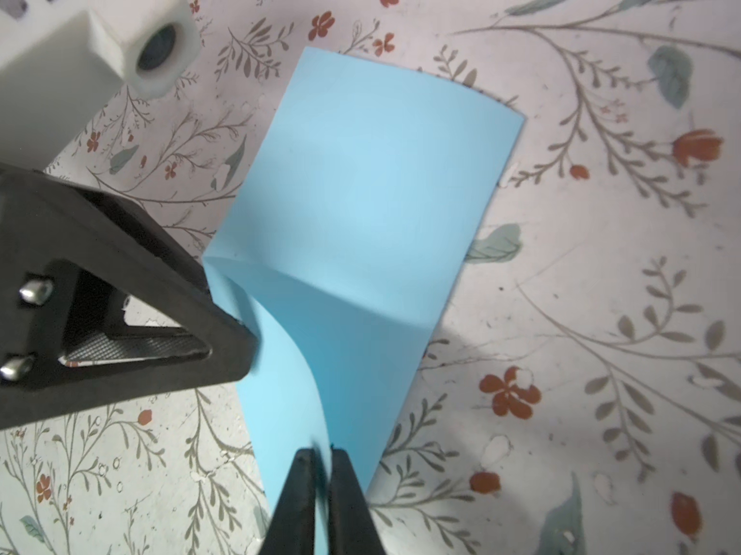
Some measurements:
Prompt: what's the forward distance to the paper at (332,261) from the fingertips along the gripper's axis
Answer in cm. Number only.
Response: 7.2

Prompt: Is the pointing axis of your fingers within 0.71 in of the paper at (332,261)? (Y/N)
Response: N

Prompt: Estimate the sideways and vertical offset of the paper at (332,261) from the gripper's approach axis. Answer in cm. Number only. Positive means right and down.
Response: (0.6, -3.0)

